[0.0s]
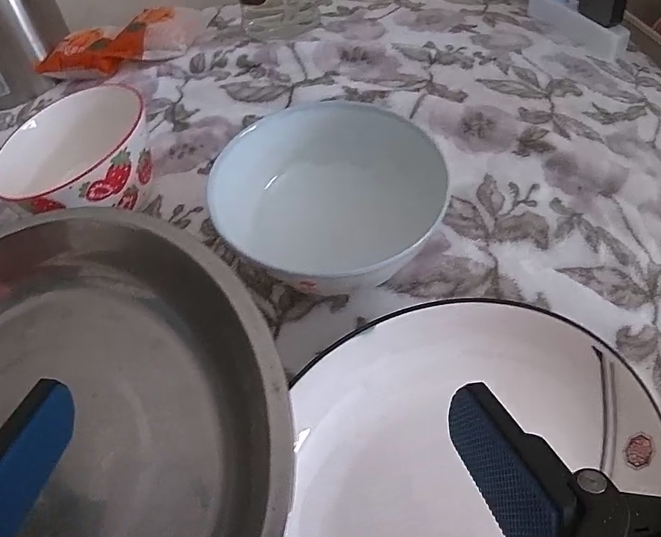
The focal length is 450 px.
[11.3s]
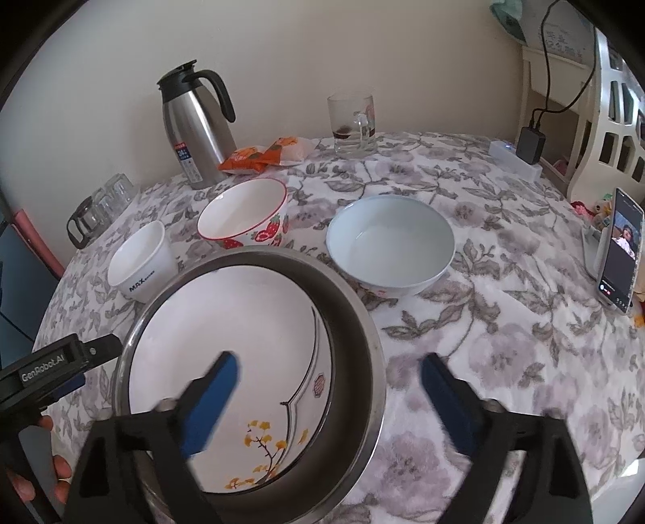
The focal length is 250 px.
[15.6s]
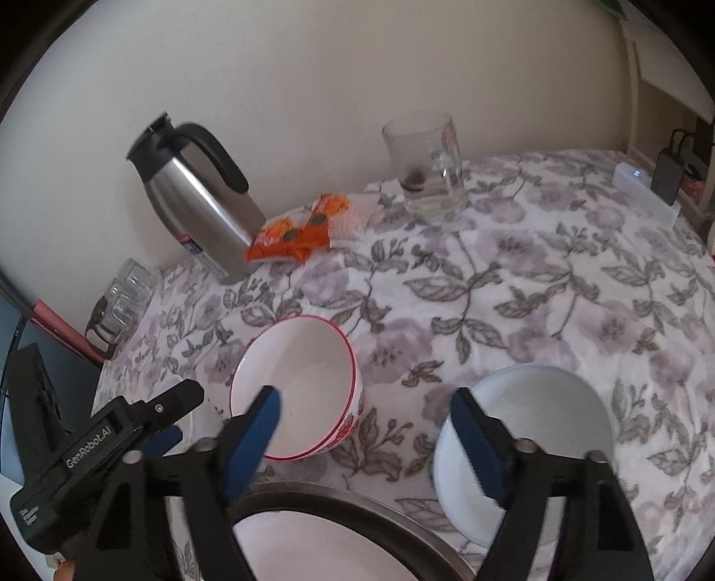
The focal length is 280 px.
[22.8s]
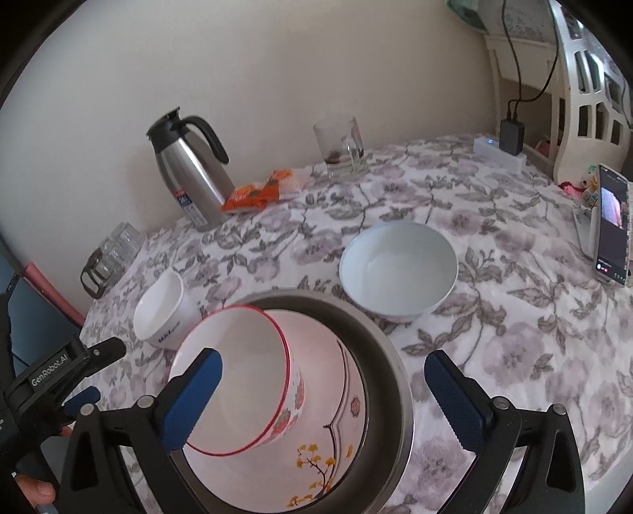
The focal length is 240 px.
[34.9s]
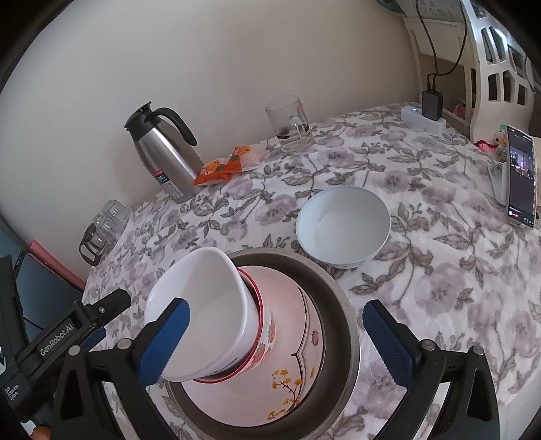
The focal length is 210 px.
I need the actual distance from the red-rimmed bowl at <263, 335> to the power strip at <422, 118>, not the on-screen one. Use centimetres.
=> About 51.9 cm, straight-line.
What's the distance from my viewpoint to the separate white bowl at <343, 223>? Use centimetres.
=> The camera is 26.3 cm from the separate white bowl at <343, 223>.
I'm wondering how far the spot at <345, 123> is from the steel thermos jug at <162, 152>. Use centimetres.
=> Best guess: 45.4 cm.
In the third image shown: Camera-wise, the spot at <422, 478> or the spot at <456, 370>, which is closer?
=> That would be the spot at <422, 478>.
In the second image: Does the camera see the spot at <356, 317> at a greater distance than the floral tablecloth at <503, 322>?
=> nope
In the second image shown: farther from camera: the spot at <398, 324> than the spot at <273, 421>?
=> yep
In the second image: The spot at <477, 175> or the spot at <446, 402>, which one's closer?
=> The spot at <446, 402> is nearer.
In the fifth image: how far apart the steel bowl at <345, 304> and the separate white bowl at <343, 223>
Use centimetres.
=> roughly 12.6 cm
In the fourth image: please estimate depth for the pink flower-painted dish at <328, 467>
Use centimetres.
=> It's roughly 13.6 cm from the lens.
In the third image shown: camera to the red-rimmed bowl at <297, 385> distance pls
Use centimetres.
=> It's about 25.8 cm away.
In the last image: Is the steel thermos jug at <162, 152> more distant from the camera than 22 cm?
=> yep
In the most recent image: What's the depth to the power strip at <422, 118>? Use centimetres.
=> It's about 32.2 cm away.
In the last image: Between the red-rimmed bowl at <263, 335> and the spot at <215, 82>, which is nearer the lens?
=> Pretty sure it's the red-rimmed bowl at <263, 335>.
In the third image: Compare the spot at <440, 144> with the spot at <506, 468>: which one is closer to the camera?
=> That's the spot at <506, 468>.
